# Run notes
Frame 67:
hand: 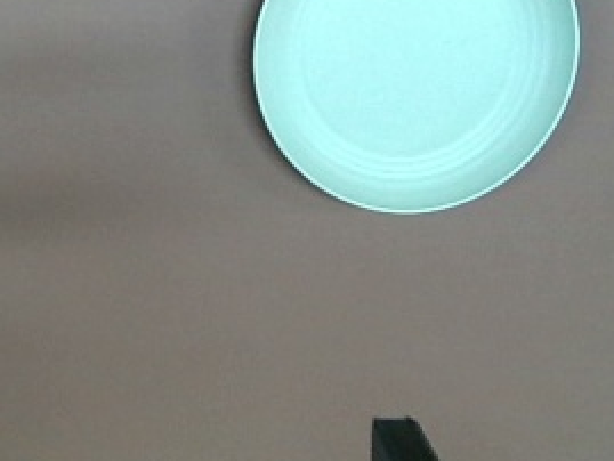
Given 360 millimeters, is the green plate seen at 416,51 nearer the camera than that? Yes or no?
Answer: no
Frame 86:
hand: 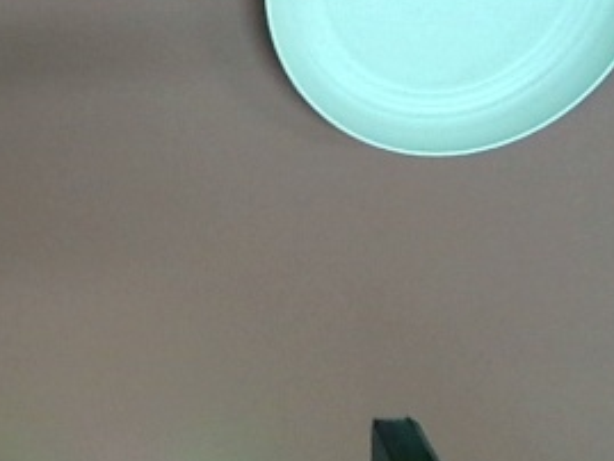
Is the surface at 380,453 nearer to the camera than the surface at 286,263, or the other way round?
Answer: the surface at 380,453
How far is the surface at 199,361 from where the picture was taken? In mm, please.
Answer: approximately 643 millimeters
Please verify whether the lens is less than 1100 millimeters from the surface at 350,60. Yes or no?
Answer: yes
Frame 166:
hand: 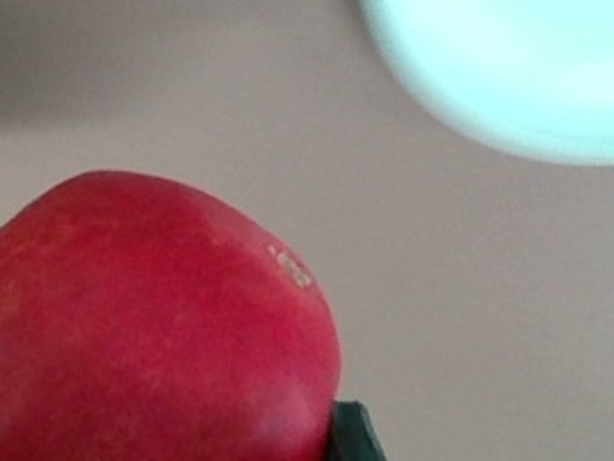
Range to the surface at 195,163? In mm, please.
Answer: approximately 344 millimeters
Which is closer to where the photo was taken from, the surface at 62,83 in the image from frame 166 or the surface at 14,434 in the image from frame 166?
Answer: the surface at 14,434 in the image from frame 166
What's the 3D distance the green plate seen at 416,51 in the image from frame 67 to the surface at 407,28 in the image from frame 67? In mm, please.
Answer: approximately 17 millimeters
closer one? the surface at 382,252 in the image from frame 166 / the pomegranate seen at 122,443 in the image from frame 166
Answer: the pomegranate seen at 122,443 in the image from frame 166
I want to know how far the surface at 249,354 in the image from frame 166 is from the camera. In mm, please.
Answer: approximately 140 millimeters
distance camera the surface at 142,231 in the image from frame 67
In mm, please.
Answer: approximately 646 millimeters
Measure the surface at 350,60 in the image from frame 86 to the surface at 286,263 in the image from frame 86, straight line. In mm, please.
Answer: approximately 152 millimeters
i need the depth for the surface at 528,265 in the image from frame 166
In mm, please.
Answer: approximately 423 millimeters
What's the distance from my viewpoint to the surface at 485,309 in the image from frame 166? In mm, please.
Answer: approximately 441 millimeters
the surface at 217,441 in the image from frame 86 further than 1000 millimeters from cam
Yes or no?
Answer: no
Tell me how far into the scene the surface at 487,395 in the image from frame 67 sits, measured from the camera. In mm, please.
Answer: approximately 734 millimeters
